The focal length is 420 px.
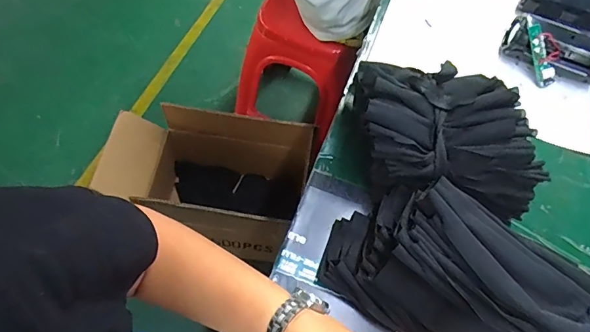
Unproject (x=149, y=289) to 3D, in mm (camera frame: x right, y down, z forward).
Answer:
(-124, 106, 356)

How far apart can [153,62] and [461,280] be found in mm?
1383

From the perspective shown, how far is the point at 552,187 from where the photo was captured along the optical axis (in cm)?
54.5

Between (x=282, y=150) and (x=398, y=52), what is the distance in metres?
0.570

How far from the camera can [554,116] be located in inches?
23.65

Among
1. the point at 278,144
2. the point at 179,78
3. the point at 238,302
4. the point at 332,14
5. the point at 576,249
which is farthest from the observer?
the point at 179,78

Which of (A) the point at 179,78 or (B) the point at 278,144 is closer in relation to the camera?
(B) the point at 278,144

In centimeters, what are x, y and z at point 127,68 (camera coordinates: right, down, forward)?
(-58.8, -34.1, 144.3)

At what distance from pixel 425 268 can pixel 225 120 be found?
2.397 ft

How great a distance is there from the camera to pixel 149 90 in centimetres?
137.5

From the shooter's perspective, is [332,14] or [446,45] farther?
[332,14]

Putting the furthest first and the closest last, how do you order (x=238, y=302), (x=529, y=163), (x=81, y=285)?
(x=529, y=163) > (x=238, y=302) > (x=81, y=285)

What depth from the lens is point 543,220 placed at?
1.700ft

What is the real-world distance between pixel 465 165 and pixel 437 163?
0.097 ft

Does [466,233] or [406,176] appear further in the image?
[406,176]

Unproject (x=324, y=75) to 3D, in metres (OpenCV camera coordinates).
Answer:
(0.075, -0.229, 1.066)

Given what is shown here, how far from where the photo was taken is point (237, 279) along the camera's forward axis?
335mm

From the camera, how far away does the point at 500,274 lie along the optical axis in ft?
1.226

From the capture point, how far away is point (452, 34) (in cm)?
66.1

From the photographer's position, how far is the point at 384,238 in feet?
1.412

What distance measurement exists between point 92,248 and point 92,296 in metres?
0.029

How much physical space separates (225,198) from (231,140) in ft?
0.873

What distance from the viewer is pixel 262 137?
1.094 meters
